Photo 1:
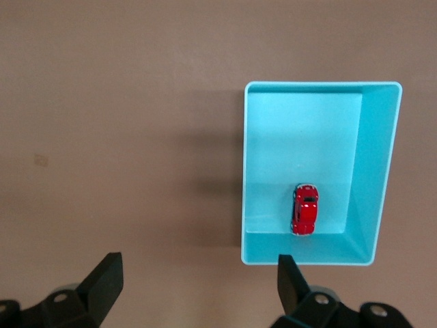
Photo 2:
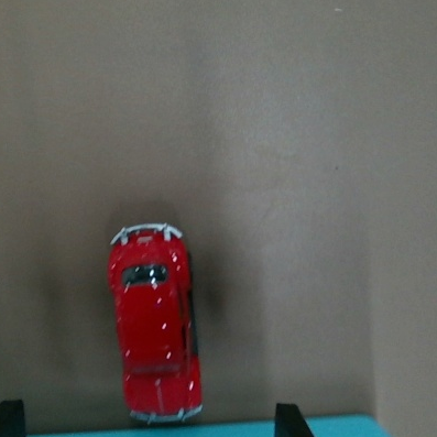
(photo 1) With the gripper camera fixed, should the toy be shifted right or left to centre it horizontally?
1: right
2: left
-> 2
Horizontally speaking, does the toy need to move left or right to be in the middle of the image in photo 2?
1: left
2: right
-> 2
